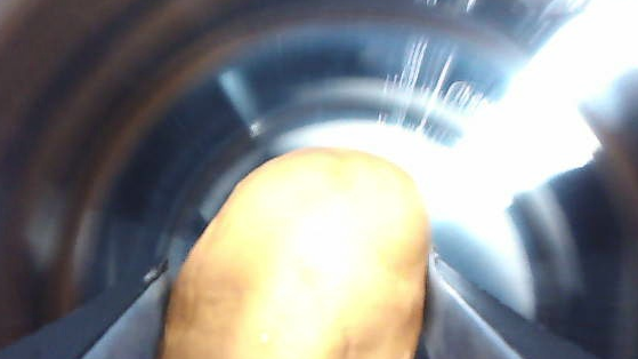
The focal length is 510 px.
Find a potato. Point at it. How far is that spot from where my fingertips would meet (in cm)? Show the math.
Where the fingertips would meet: pixel (294, 269), depth: about 13.4 cm
Potato: pixel (297, 303), depth: about 10.0 cm
Ahead = object depth - fingertip depth = 10.0 - 13.4 = -3.4 cm
Right of the fingertips: about 0.1 cm
Down from the fingertips: about 0.0 cm
Straight-line distance = sqrt(ahead^2 + right^2 + down^2) = sqrt((-3.4)^2 + 0.1^2 + 0.0^2) = 3.4 cm
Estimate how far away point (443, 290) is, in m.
0.119
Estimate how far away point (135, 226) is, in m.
0.179
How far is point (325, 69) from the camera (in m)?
0.186
